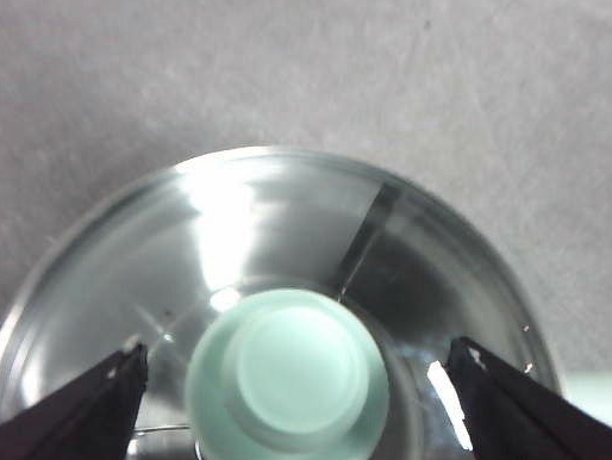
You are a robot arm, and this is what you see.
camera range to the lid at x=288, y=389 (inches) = 4.2
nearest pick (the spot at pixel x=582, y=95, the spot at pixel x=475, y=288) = spot at pixel x=475, y=288
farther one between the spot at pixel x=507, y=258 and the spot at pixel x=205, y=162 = spot at pixel x=507, y=258
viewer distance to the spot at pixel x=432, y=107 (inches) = 14.7
